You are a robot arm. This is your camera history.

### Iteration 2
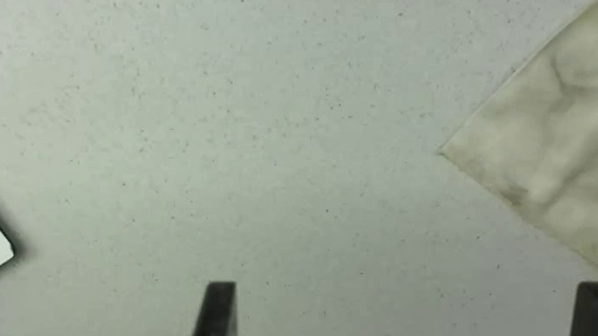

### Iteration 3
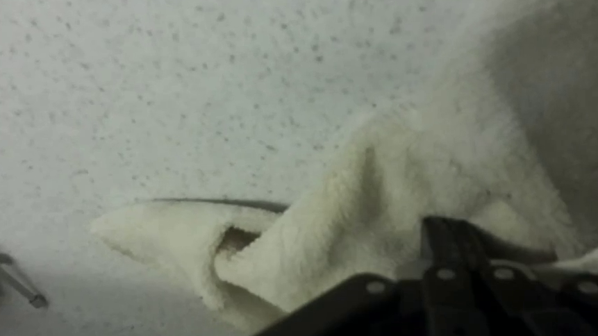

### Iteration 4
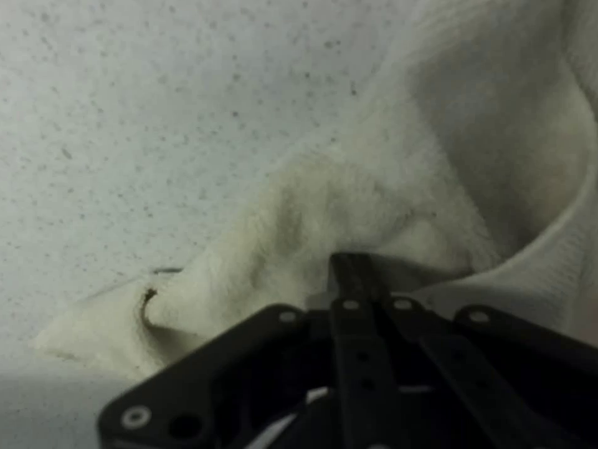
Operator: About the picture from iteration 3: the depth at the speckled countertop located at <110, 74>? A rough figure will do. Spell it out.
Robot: seven inches
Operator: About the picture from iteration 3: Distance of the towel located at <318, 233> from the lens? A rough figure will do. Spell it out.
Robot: six inches
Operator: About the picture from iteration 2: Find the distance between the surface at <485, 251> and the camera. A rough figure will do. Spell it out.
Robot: twenty-two inches
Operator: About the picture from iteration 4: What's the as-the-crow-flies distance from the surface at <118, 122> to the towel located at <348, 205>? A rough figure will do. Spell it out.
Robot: three inches
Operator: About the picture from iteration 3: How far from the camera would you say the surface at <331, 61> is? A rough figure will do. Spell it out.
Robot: six inches
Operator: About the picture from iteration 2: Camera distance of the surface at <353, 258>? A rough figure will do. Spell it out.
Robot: twenty-two inches
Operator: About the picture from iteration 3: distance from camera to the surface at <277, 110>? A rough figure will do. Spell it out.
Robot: six inches
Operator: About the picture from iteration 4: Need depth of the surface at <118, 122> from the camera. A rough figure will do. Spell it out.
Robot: six inches
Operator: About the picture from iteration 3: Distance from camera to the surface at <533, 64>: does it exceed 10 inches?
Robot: no
